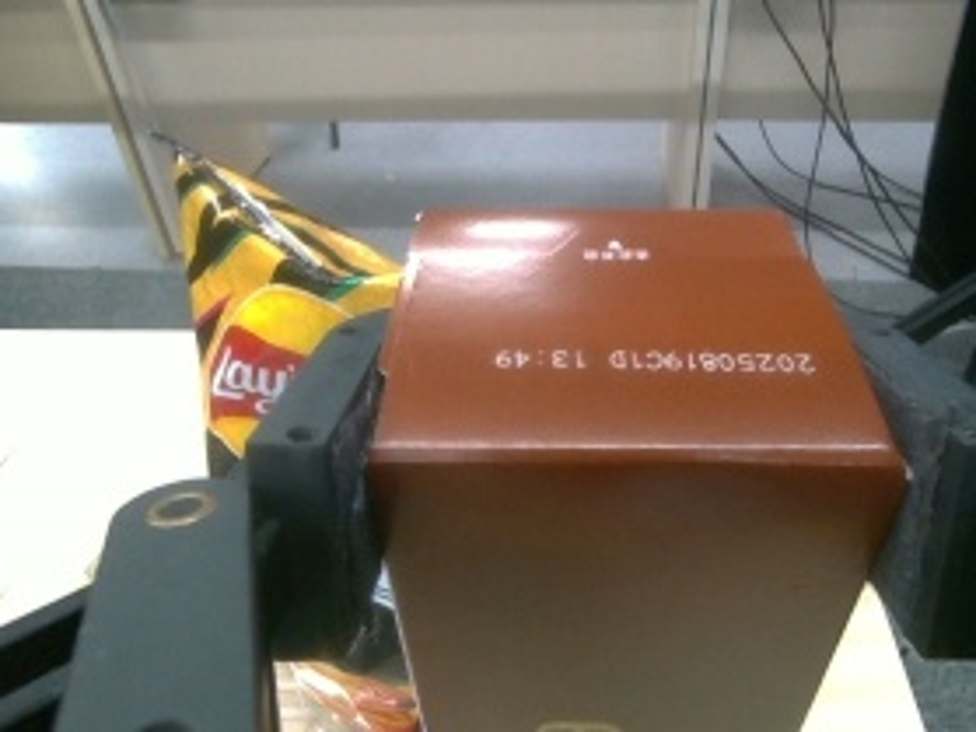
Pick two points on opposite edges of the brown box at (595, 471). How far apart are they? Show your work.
True size ≈ 4.9 cm
Edges: (372, 471), (904, 471)
Apparent size = 904 - 372 = 532 px
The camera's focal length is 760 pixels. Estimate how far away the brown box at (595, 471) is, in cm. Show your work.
Depth = focal length × true size / apparent size = 760 × 4.9 / 532 = 7.0 cm
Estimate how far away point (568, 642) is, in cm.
8.3
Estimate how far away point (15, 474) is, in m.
0.382
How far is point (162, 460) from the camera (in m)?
0.387
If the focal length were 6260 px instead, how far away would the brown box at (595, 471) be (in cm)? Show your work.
Depth = focal length × true size / apparent size = 6260 × 4.9 / 532 = 57.7 cm
